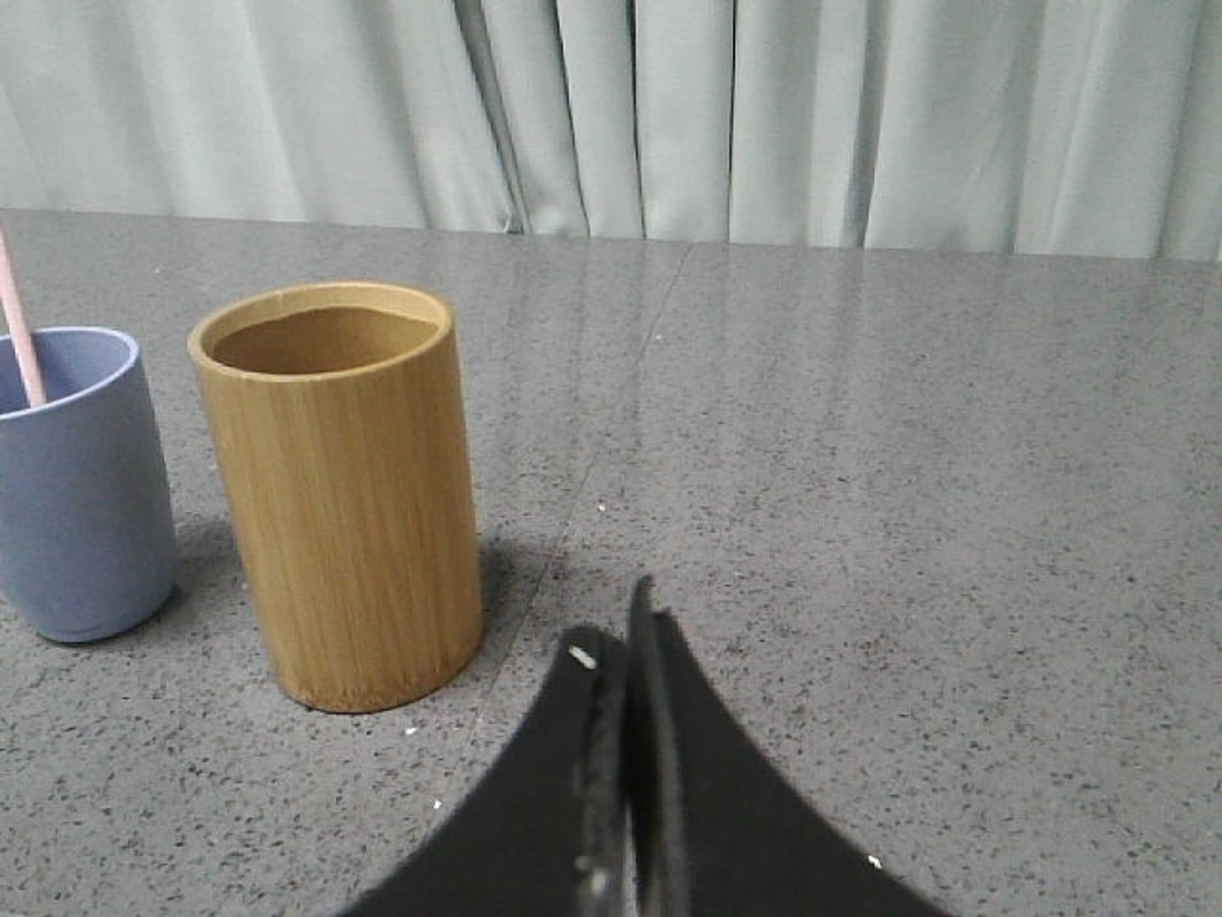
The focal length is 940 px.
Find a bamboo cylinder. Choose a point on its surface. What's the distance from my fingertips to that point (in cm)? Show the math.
Where the fingertips would meet: pixel (629, 694), depth ≈ 11.7 cm
Bamboo cylinder: pixel (354, 497), depth ≈ 28.9 cm
Ahead = object depth - fingertip depth = 28.9 - 11.7 = 17.2 cm
Right of the fingertips ≈ -8.0 cm
Down from the fingertips ≈ -1.3 cm
Straight-line distance = √(ahead² + right² + down²) = √(17.2² + (-8.0)² + (-1.3)²) = 19.0 cm
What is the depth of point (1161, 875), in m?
0.268
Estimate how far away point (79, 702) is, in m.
0.339
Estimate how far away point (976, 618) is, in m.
0.366
